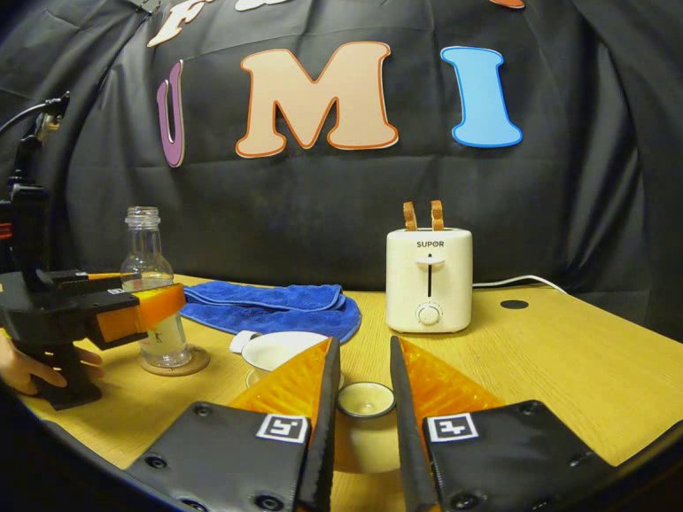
- Lowering the maximum range of a depth filter until one of the white toaster or the bottle at (165, 349) is dropped, which goes first?
- The white toaster.
- Seen from the camera, which direction should I sweep my arm to get from the white toaster over to the bottle at (165, 349): left or right?
- Left.
- Does nudging the bottle at (165, 349) on its left side, as the camera sees it, move it farther or closer, relative to the white toaster?
- Closer.
